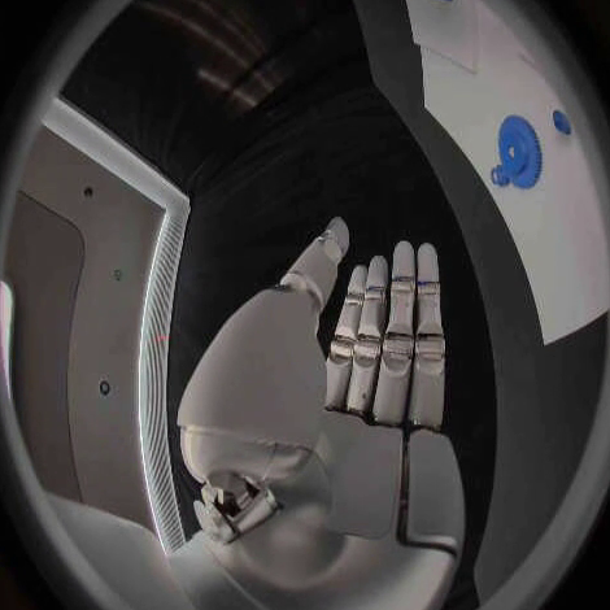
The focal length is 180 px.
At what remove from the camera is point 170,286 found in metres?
1.288

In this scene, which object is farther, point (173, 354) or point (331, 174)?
point (173, 354)

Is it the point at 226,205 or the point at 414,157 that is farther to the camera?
the point at 226,205

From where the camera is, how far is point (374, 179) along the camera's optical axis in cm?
67.3

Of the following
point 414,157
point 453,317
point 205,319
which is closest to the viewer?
point 453,317

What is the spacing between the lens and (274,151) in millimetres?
1005

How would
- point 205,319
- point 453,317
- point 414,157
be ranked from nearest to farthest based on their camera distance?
1. point 453,317
2. point 414,157
3. point 205,319

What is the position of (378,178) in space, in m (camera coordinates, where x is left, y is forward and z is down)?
(-0.326, 0.665, -0.455)

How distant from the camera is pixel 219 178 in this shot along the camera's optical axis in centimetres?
128.0

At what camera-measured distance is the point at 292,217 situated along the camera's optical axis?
0.834 meters

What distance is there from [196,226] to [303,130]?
1.074 meters

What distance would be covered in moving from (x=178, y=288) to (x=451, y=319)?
1781 mm

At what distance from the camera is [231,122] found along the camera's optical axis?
94.5cm

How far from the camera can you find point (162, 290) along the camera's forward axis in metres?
1.222

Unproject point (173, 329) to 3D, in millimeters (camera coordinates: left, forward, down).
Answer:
(1110, 1231, 159)

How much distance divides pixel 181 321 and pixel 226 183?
948mm

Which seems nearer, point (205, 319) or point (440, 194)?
point (440, 194)

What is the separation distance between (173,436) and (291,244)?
1.481 meters

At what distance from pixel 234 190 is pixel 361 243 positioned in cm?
100.2

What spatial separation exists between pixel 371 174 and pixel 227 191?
1.048 metres

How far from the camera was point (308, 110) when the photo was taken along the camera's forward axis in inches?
36.79

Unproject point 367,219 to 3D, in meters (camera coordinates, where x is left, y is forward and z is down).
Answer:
(-0.259, 0.664, -0.282)

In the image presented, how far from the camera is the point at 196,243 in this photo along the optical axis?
4.116ft
